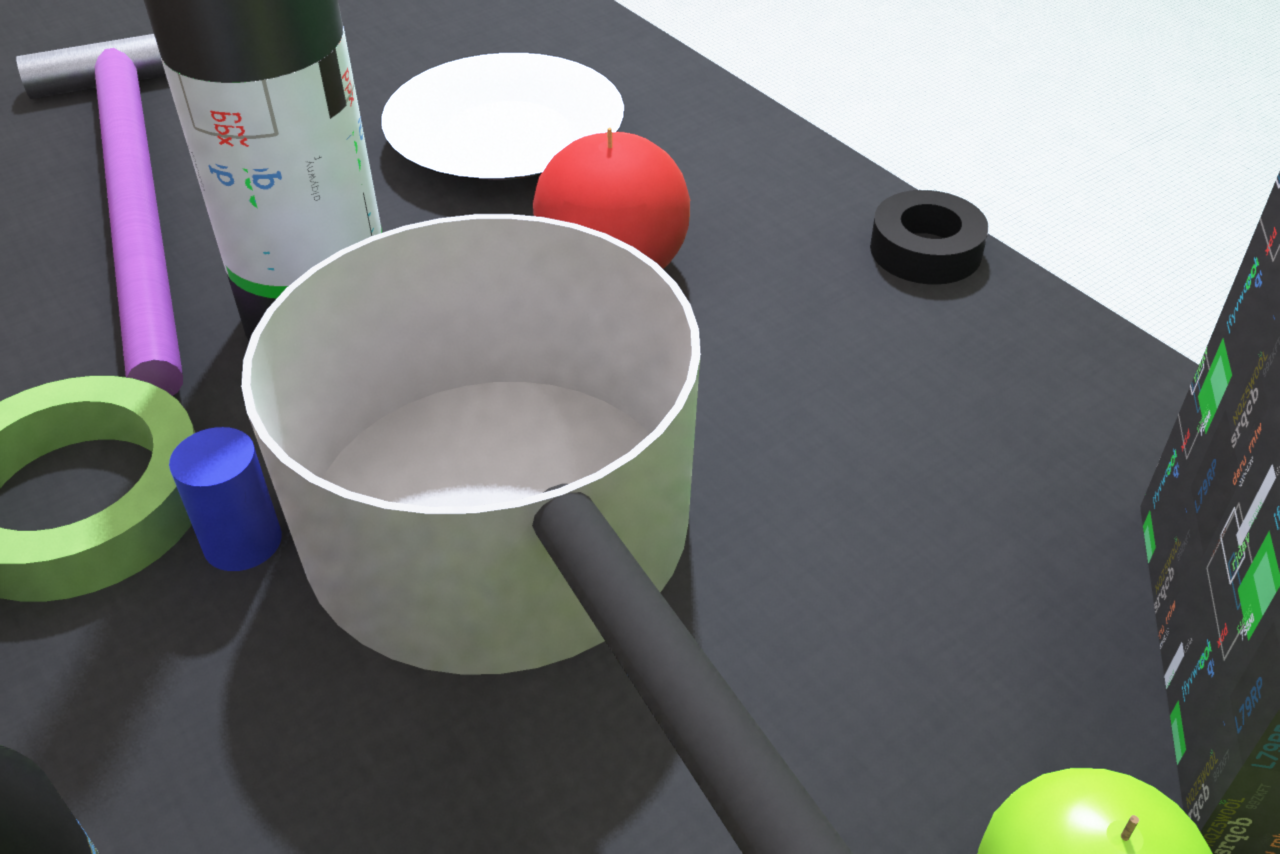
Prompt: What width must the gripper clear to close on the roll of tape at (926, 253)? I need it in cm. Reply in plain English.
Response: Edge to edge, the roll of tape at (926, 253) spans 5.7 centimetres.

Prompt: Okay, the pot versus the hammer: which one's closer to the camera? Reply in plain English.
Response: Checking the pot against the hammer, the one with less depth is the pot.

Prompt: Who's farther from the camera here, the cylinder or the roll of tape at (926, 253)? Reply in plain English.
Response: In this photo, of the cylinder and the roll of tape at (926, 253), the more distant one is the roll of tape.

